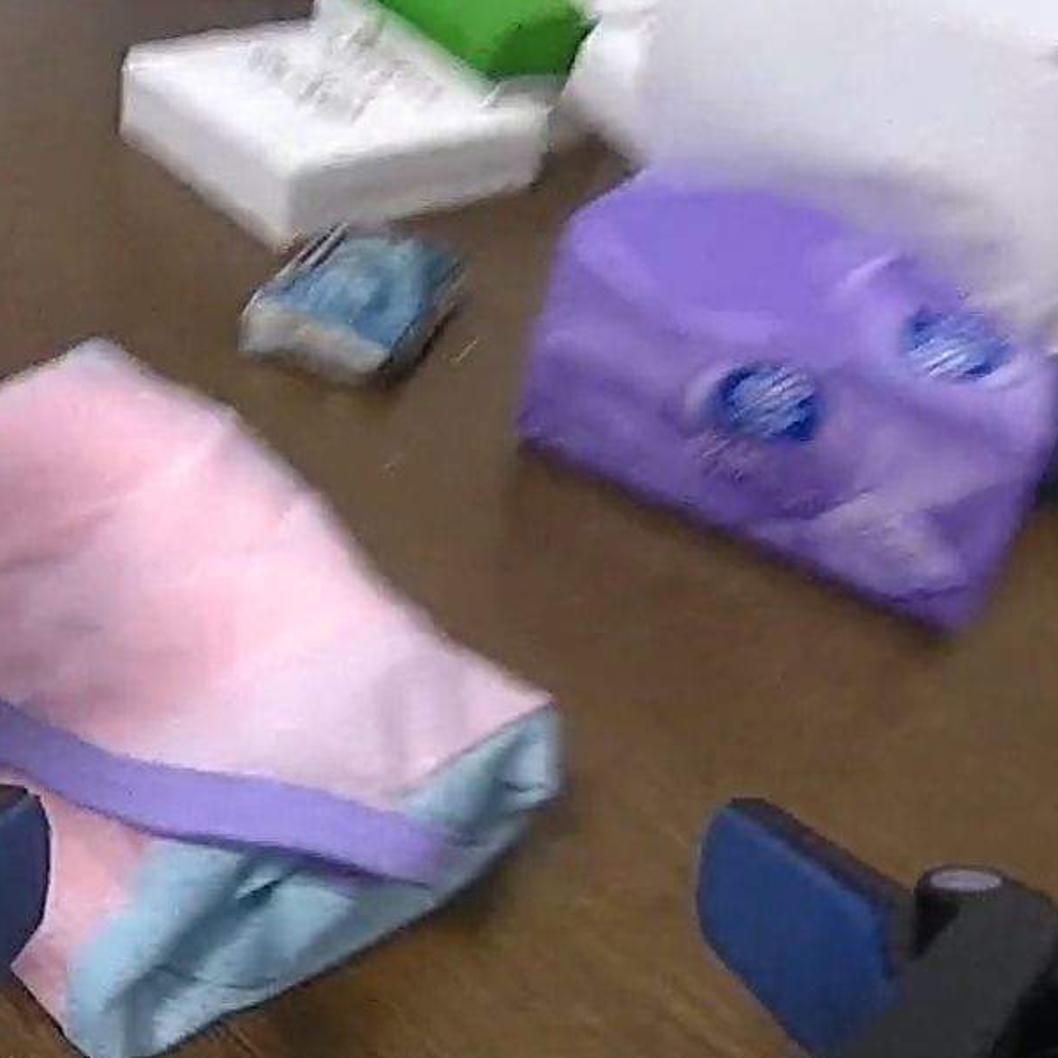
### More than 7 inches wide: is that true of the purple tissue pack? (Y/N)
N

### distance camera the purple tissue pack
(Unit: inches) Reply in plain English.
Roughly 12.7 inches from the viewpoint.

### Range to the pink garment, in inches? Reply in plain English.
Maybe 10.1 inches.

